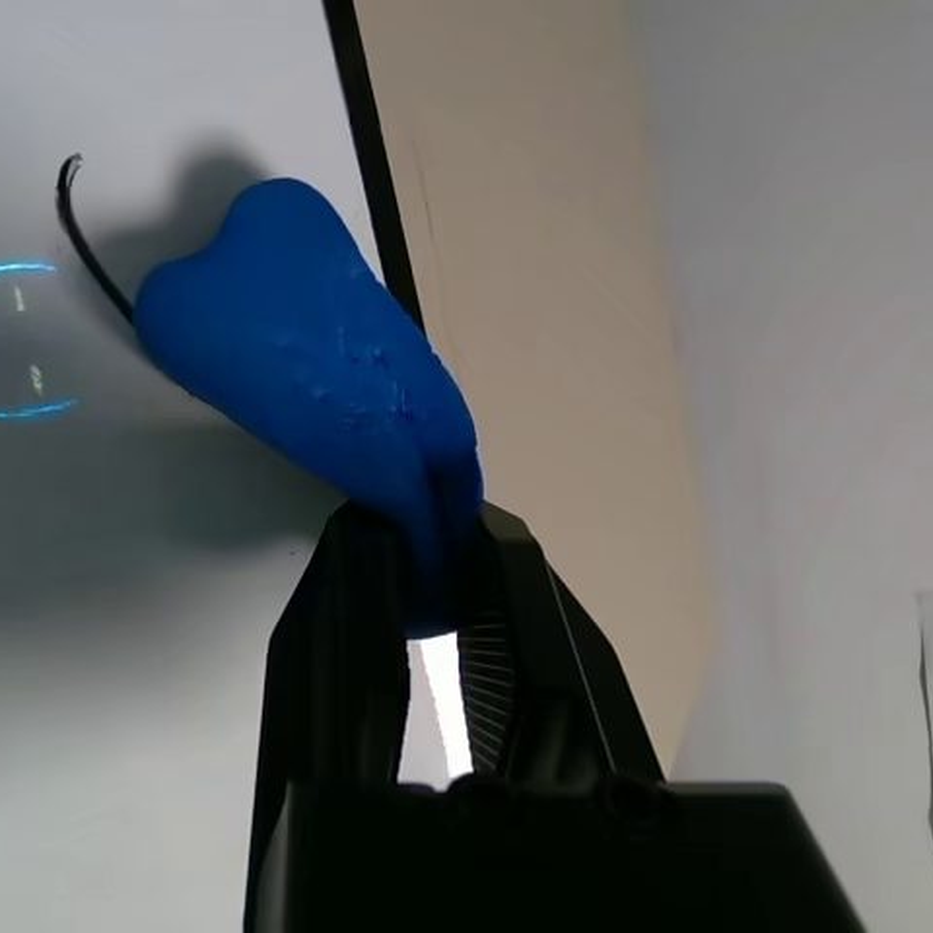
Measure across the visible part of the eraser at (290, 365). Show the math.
Real span ≈ 3.2 cm
Edge pixels: (232, 421), (378, 281)
Apparent span = sqrt((378 - 232)^2 + (421 - 281)^2) = 202 px
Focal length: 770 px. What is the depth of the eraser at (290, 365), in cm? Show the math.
Depth = focal length * real span / apparent span = 770 * 3.2 / 202 = 12.2 cm
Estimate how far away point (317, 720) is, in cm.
7.9
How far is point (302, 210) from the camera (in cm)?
11.6
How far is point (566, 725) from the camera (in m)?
0.09
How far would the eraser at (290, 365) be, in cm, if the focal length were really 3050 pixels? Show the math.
Depth = focal length * real span / apparent span = 3050 * 3.2 / 202 = 48.3 cm
